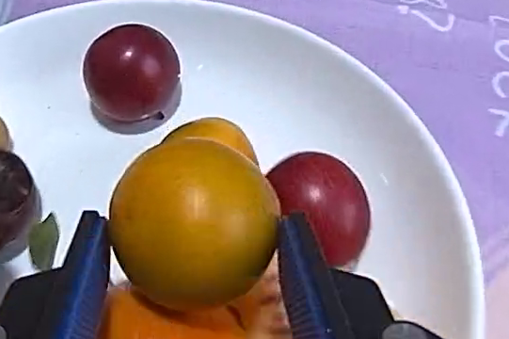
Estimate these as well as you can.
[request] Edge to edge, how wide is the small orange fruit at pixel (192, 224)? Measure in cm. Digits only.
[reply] 3.5
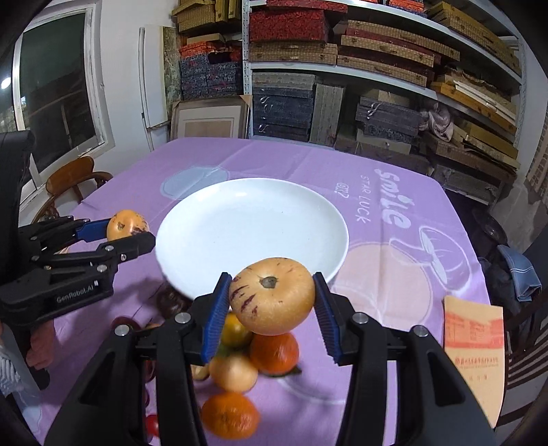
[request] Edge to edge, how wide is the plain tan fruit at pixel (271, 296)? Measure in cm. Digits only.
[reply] 4.5
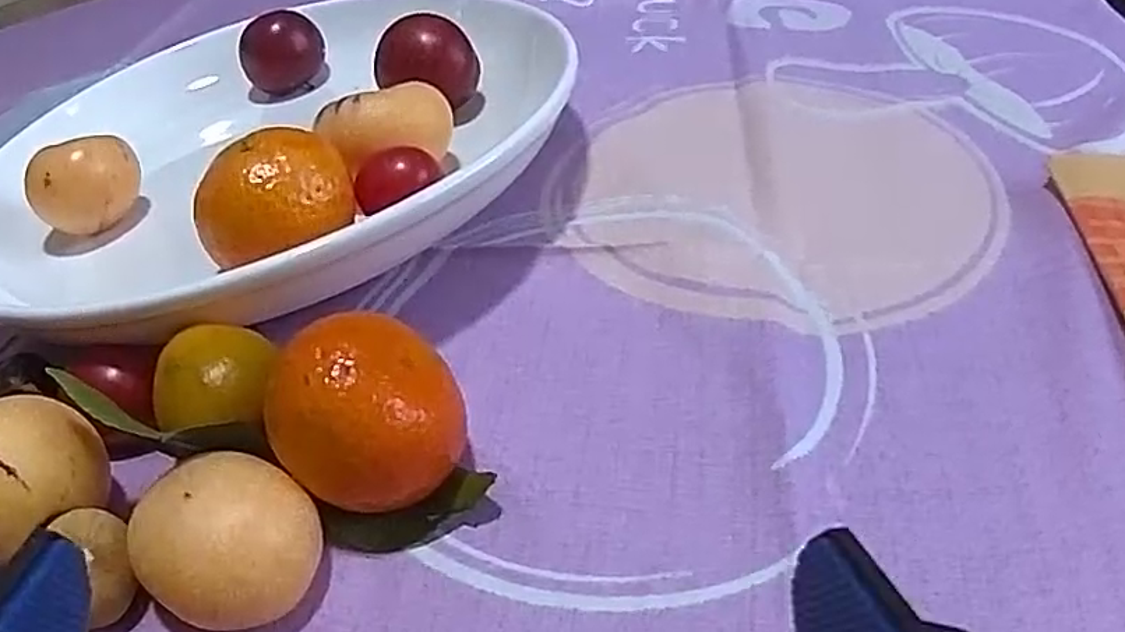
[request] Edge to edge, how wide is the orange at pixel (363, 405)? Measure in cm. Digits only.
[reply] 4.6
